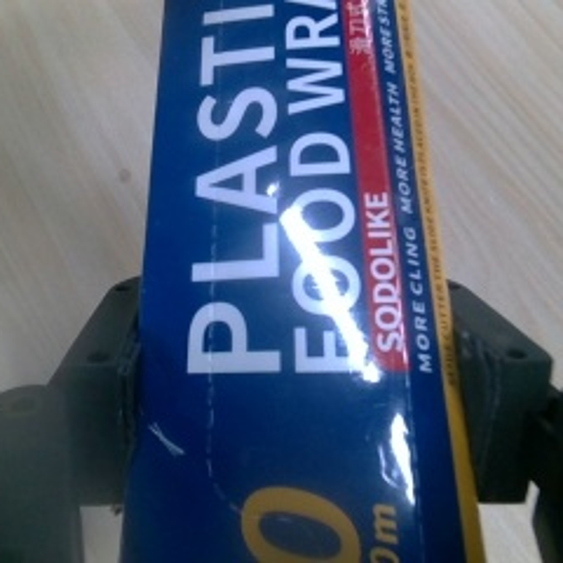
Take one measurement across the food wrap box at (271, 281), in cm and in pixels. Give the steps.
Actual span ≈ 4.0 cm
Opposite edges: (144, 281), (444, 281)
Span in pixels = 444 - 144 = 300 px
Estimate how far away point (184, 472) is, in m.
0.062
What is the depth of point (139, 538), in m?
0.062
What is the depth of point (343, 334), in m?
0.063
